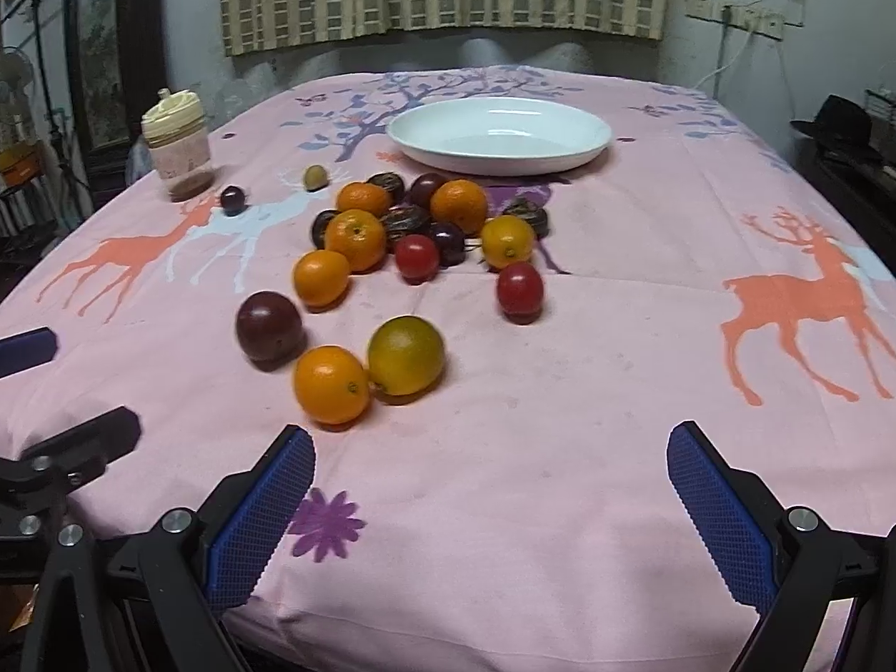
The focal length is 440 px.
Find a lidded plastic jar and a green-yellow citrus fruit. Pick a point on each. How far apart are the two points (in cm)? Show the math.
Lidded plastic jar: at (176, 150), depth: about 38.7 cm
Green-yellow citrus fruit: at (406, 355), depth: about 20.1 cm
Difference in the image plane: about 38.0 cm
Depth difference = 38.7 - 20.1 = 18.6 cm
Distance = sqrt(difference in the image plane^2 + depth difference^2) = sqrt(38.0^2 + 18.6^2) = 42.3 cm
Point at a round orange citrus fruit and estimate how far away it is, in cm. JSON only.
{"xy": [331, 384], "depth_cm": 18.2}
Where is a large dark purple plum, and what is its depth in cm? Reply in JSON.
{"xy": [269, 327], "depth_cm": 21.5}
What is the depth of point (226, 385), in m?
0.21
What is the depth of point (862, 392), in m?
0.20
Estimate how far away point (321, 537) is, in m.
0.14
